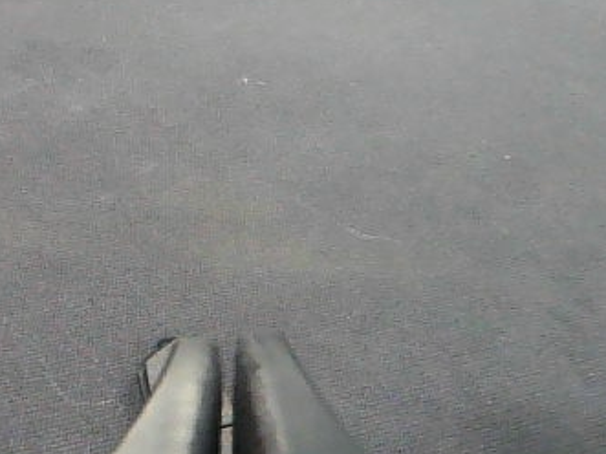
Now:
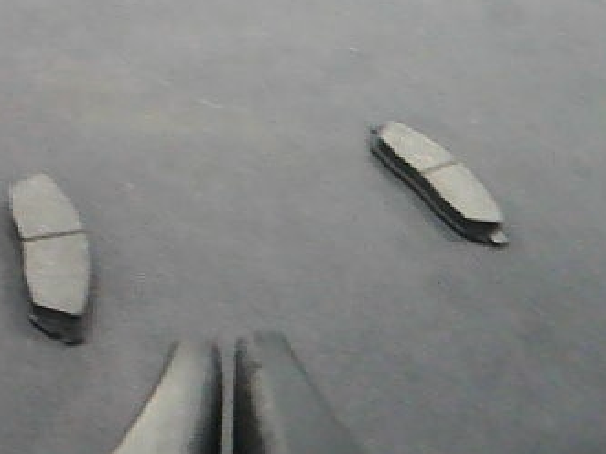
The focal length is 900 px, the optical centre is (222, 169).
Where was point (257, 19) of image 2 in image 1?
[395, 118]
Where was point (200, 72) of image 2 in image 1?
[341, 189]
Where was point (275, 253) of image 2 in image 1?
[458, 445]
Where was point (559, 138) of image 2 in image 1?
out of view
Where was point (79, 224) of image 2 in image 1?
hidden
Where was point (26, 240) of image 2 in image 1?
hidden
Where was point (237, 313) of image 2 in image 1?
out of view
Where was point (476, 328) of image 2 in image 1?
out of view
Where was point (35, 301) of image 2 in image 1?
out of view
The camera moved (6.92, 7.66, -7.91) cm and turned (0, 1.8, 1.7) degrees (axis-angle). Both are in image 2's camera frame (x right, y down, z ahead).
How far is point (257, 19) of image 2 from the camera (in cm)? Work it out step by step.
In image 1: (395, 118)
Lens distortion: small
With the camera's turn undone = (395, 118) rotated by (0, -1.8, -1.7) degrees = (364, 114)
Disparity in x = 364 - 257 = 107 px
Pixels from centre = 364 - 222 = 142 px
Depth = (focal length * move right - pixels from centre * move ahead) / disparity = (900 * 6.92 - 142 * (-7.91)) / 107 = (6228 - (-1123.22)) / 107 = 7351.22 / 107 = 68.7 cm
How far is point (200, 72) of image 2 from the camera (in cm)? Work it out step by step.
In image 1: (341, 189)
Lens distortion: small
With the camera's turn undone = (341, 189) rotated by (0, -1.8, -1.7) degrees = (313, 186)
Disparity in y = 186 - 72 = 114 px
Pixels from centre = 186 - 169 = 17 px
Depth = (focal length * move down - pixels from centre * move ahead) / disparity = (900 * 7.66 - 17 * (-7.91)) / 114 = (6894 - (-134.47)) / 114 = 7028.47 / 114 = 61.7 cm
